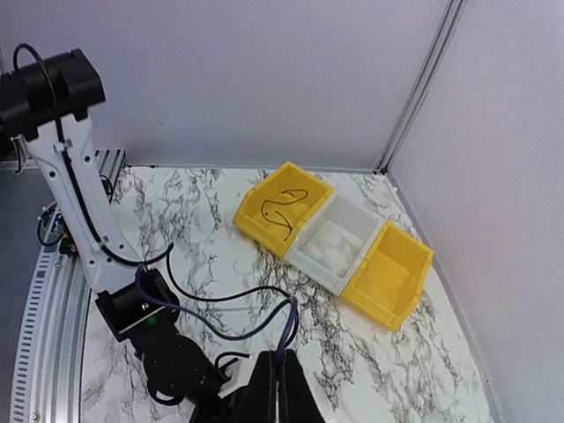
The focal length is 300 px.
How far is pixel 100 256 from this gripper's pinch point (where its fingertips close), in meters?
0.23

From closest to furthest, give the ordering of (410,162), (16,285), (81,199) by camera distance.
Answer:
(81,199), (16,285), (410,162)

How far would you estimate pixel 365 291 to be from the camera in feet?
1.80

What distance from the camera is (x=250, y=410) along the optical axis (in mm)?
60

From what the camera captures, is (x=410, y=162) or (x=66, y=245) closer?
(x=66, y=245)

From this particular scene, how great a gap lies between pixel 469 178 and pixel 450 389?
0.43 m

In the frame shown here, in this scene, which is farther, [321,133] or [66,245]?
[321,133]

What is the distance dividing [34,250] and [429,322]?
0.79m

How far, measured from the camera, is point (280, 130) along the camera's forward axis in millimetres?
750

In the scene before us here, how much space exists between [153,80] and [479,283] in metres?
0.82

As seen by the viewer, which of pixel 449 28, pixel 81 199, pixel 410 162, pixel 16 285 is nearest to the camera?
pixel 81 199

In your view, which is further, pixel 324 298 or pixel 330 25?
pixel 330 25

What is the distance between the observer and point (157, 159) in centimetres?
74.5

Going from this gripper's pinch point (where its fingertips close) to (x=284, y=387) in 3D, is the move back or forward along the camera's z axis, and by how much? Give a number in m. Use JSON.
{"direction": "back", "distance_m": 0.023}

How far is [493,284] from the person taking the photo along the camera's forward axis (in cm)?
48.0

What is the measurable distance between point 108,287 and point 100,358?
0.21 m

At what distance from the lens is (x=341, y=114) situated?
737mm

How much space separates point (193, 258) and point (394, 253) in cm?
40.2

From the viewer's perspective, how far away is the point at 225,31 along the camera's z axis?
1.783 ft

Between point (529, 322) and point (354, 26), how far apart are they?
689 millimetres

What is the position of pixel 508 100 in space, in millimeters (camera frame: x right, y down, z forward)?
(446, -207, 436)

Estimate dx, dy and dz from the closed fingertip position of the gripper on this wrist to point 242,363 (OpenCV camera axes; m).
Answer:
(-0.040, 0.133, 0.238)

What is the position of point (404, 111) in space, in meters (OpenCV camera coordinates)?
(0.351, -0.265, 0.746)

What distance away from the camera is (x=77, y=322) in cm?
40.3

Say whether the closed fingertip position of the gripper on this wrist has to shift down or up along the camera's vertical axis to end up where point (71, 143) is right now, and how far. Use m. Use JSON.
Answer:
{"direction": "up", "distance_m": 0.107}

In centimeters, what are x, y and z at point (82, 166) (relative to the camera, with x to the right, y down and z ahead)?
(-16.4, -3.6, 22.2)

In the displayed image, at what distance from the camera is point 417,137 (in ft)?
2.38
